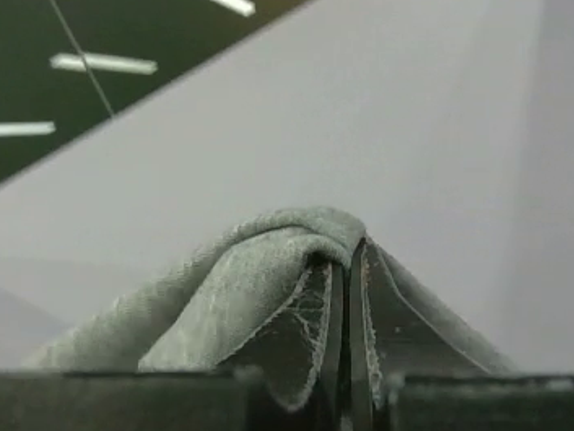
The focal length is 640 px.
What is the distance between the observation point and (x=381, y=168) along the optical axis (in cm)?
94.7

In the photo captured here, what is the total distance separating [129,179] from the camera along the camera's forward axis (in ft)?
3.41

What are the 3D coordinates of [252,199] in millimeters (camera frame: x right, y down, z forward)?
(-51, -26, 1003)

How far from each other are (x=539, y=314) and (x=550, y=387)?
97.5 cm

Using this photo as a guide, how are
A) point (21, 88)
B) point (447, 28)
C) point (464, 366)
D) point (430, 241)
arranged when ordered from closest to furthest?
1. point (464, 366)
2. point (447, 28)
3. point (430, 241)
4. point (21, 88)

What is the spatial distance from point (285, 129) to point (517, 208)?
36.8 centimetres

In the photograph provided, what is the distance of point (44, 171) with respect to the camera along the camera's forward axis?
1.07m

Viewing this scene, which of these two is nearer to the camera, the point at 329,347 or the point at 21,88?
the point at 329,347

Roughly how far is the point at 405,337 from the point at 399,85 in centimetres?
86.9

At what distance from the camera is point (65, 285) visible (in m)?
1.11

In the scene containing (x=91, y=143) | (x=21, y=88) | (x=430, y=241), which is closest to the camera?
(x=430, y=241)

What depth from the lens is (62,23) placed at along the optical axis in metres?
2.36

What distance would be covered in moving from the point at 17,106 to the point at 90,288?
70.17 inches

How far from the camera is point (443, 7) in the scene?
2.906 feet

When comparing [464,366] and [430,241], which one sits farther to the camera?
[430,241]

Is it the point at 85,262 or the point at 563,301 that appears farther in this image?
the point at 85,262

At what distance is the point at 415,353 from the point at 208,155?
36.93 inches

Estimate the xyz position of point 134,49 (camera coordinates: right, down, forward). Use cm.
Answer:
(-62.6, -68.7, 265.9)

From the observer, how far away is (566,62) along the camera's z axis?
856mm

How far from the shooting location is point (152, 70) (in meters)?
2.84

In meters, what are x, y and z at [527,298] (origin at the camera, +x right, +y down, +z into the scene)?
(0.360, 0.125, 0.927)

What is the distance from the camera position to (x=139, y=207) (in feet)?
3.43

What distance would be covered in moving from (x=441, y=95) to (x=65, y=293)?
69.5cm
